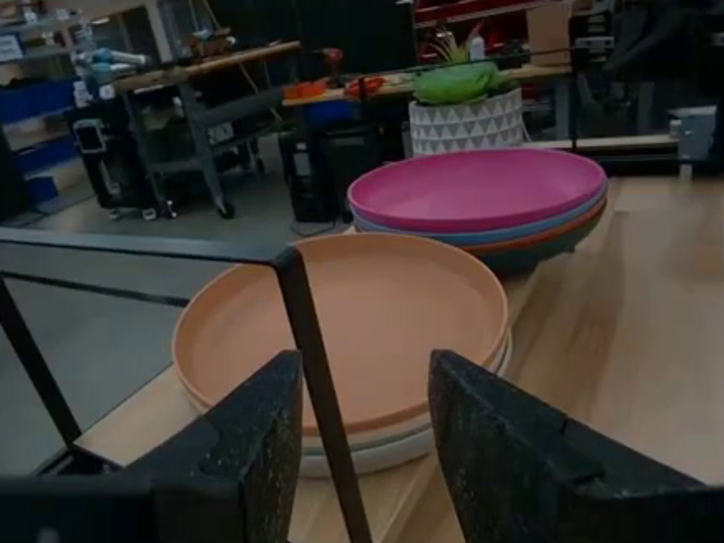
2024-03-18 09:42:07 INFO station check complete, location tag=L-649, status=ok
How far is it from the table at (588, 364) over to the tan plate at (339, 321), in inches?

6.7

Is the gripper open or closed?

The gripper is open.

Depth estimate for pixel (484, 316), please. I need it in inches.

11.9

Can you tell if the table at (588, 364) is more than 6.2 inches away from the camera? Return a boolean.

true

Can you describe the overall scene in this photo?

Two stacks of colorful round plates sit on a light wooden surface, with a black wire frame in front of them and dark gripper fingers at the bottom edge. Behind them are a green plant in a patterned white pot and a workshop-like room with workbenches, tools and shelves.

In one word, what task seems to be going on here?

Grasping

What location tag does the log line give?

L-649

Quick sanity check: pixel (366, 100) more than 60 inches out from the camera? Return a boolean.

true

